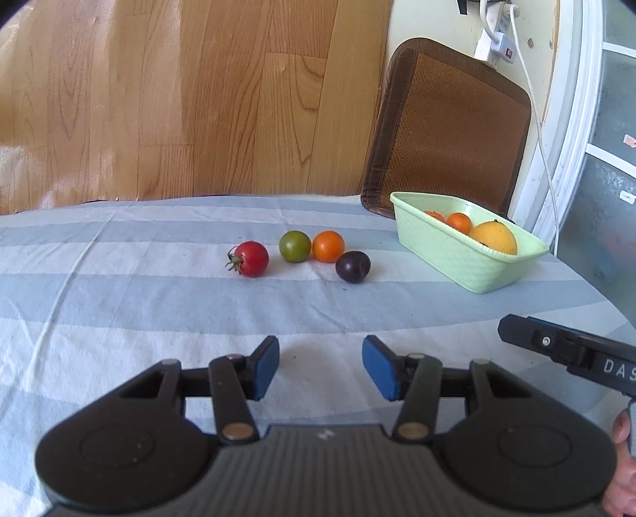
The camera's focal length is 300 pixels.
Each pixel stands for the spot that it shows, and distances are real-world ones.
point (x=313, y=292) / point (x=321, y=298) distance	0.009 metres
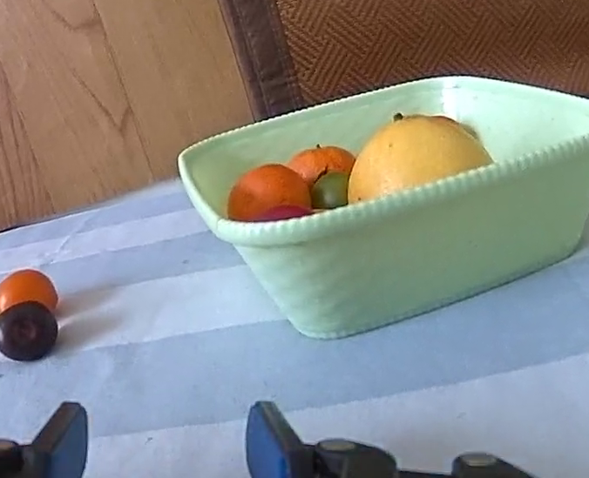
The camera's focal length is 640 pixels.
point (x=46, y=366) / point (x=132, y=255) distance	0.119 metres
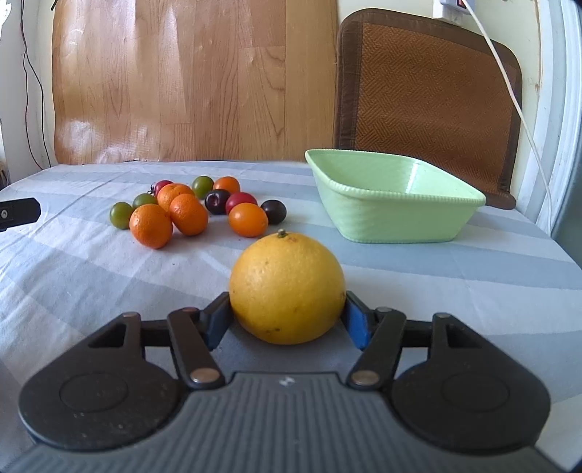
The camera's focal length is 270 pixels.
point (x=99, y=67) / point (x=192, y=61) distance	0.274 metres
